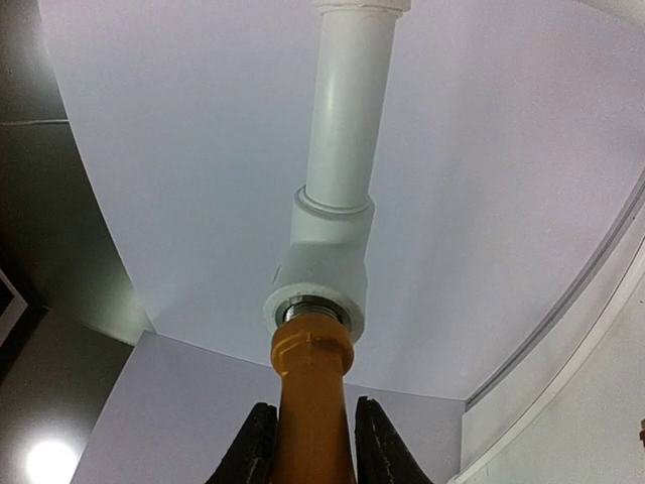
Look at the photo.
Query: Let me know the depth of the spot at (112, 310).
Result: 102.7 cm
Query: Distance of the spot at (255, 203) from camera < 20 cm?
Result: nope
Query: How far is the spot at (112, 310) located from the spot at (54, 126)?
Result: 68.0 cm
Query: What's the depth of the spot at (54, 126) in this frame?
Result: 55.7 cm
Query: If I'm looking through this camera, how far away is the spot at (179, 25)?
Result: 36.3 cm
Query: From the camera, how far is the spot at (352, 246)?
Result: 12.7 cm
